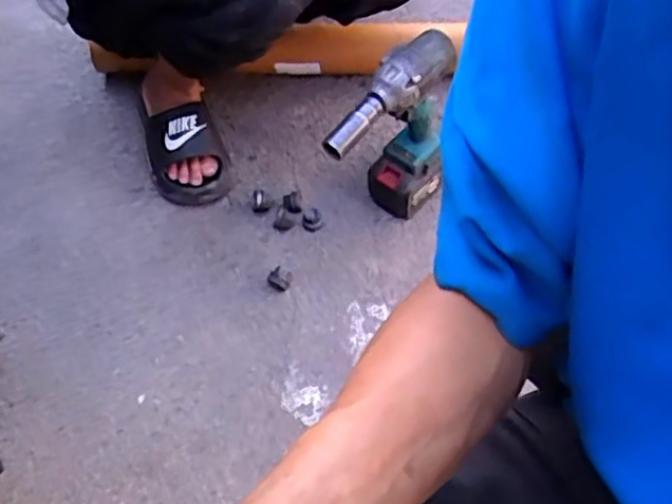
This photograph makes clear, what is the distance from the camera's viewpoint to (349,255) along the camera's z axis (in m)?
0.952

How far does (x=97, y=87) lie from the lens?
1183 mm

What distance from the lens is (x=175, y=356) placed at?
884 mm

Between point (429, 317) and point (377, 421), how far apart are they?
0.228 feet

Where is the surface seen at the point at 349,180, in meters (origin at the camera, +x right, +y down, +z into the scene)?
(0.020, -0.110, 1.016)

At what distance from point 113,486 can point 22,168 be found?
1.868 feet

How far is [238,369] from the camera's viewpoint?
0.876 m

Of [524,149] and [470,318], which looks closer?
[524,149]

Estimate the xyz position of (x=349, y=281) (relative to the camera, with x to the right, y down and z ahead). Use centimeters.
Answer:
(1.9, 4.2, 93.6)

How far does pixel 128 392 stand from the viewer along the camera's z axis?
0.855 m

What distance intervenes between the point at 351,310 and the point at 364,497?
2.079ft

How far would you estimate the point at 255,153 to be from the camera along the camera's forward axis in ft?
3.528

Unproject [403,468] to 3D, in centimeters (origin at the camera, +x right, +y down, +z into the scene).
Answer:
(3.0, 9.7, 29.6)

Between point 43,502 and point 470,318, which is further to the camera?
point 43,502

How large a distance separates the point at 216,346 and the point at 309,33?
0.544m

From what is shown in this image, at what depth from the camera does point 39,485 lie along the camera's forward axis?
794 mm

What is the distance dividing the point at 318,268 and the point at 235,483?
1.035 ft

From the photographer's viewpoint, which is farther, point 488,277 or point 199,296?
point 199,296

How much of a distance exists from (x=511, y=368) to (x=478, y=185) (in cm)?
10.1

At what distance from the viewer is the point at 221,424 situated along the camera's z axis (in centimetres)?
83.0

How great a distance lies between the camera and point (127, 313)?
917 mm

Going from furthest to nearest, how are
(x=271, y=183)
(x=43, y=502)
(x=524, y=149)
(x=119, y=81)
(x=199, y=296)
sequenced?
(x=119, y=81)
(x=271, y=183)
(x=199, y=296)
(x=43, y=502)
(x=524, y=149)

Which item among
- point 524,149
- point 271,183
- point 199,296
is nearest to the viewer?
point 524,149
